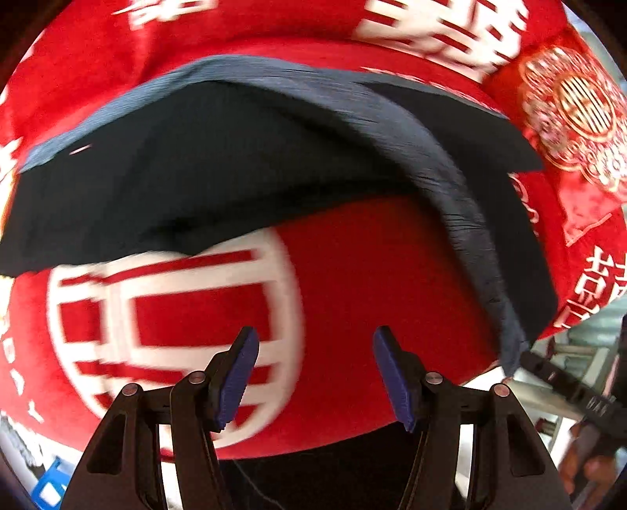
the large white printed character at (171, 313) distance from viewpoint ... 128 millimetres
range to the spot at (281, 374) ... 132 millimetres
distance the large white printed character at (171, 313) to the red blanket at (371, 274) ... 129 millimetres
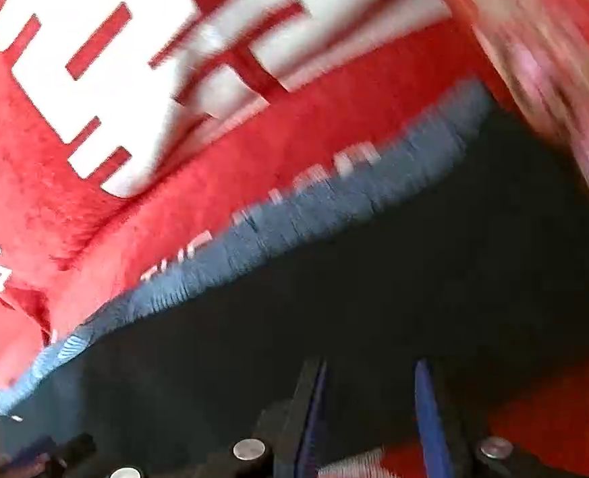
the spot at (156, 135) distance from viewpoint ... 314 millimetres
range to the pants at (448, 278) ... 177 millimetres
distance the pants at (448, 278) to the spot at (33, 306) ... 568 millimetres
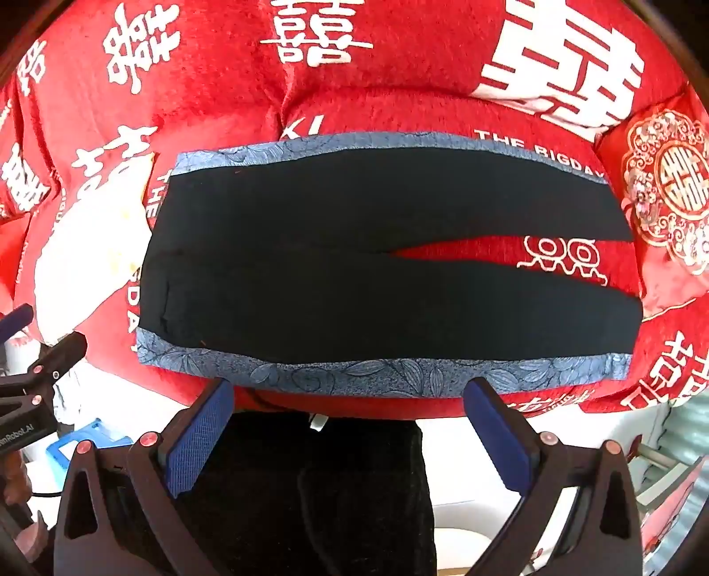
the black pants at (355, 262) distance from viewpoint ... 309 millimetres
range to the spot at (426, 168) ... 329 millimetres
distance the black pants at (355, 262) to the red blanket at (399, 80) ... 319 millimetres
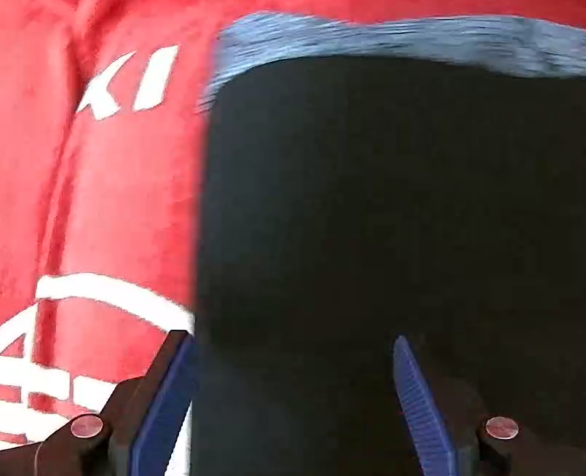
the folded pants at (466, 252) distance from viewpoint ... 139 millimetres
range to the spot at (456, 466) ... 68 millimetres
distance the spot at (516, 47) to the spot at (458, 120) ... 50 millimetres
